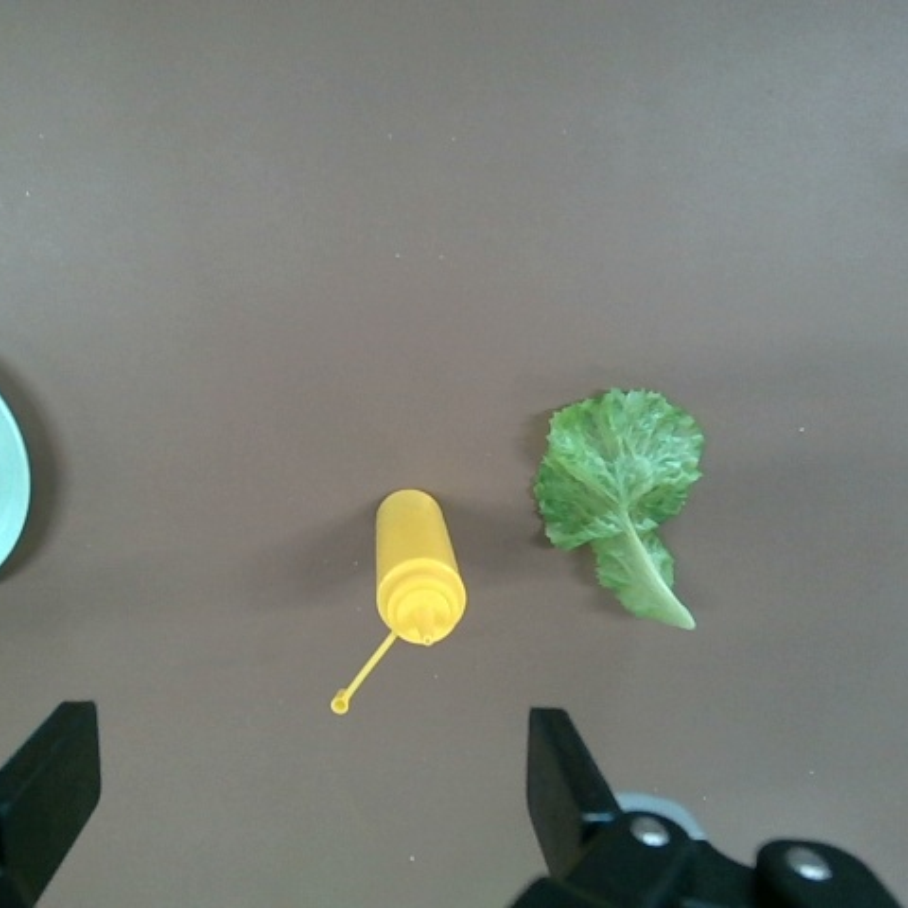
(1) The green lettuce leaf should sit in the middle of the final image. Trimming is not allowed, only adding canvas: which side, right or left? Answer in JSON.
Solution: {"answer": "right"}
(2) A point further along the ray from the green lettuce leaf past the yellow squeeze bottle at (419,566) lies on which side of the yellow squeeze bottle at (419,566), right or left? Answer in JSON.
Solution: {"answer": "left"}
